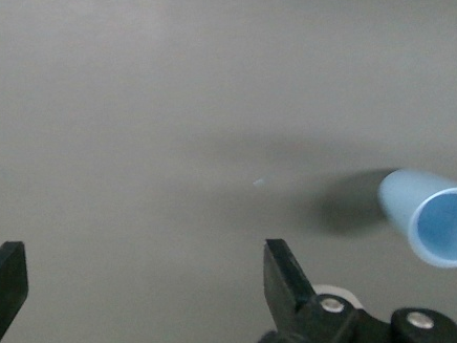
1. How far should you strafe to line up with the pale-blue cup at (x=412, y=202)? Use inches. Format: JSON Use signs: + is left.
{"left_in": -10.2}
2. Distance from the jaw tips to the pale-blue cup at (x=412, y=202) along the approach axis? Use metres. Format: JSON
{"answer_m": 0.249}
